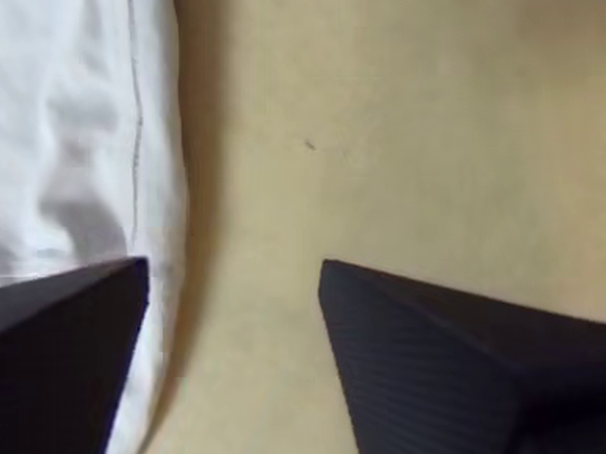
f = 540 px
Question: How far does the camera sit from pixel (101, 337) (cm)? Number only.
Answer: 8.7

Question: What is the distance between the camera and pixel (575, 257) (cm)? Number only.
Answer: 18.1

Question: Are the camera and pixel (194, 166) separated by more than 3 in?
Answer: yes

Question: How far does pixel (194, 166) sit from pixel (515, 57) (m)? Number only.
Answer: 0.113

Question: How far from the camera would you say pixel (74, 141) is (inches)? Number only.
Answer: 7.0

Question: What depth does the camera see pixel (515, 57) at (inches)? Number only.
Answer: 6.3

